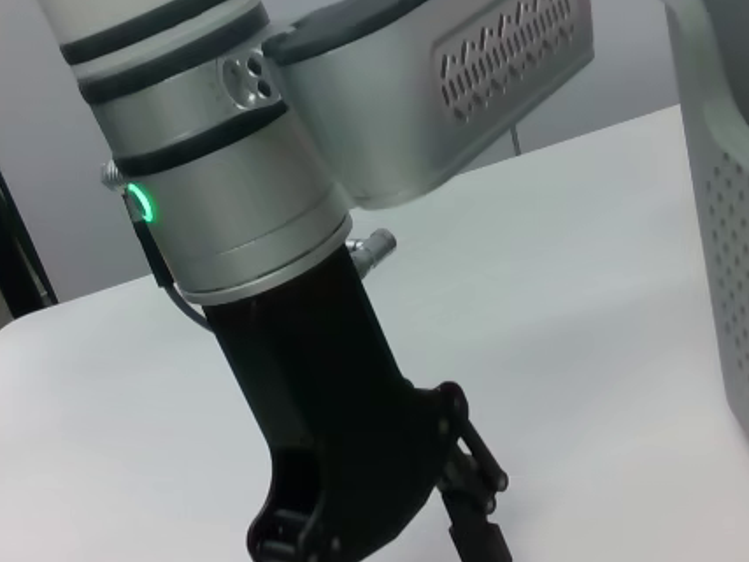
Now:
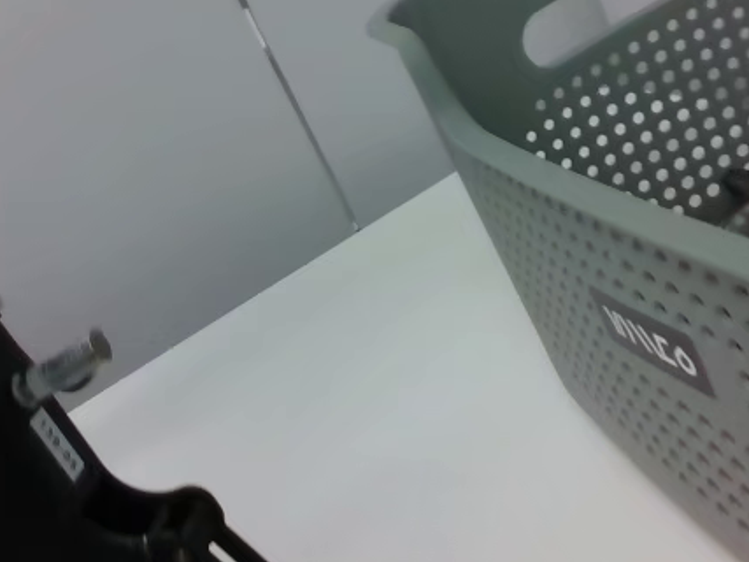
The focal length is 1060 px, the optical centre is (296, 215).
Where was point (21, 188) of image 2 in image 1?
hidden
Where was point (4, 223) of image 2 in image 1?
hidden
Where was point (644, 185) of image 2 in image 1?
out of view
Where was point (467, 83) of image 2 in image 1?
[722, 54]
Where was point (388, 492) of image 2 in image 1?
[506, 453]
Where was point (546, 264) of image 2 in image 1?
out of view
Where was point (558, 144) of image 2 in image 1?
out of view
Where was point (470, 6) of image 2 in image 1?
out of view
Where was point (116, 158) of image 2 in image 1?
[289, 16]
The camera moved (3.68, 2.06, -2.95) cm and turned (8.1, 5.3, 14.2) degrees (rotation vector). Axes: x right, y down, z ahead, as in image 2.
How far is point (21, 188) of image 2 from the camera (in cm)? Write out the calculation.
In image 1: hidden, so can't triangulate
Depth by eye ≈ 76.6 cm
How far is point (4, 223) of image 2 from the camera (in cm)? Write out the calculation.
In image 1: hidden, so can't triangulate
Depth by eye ≈ 77.2 cm
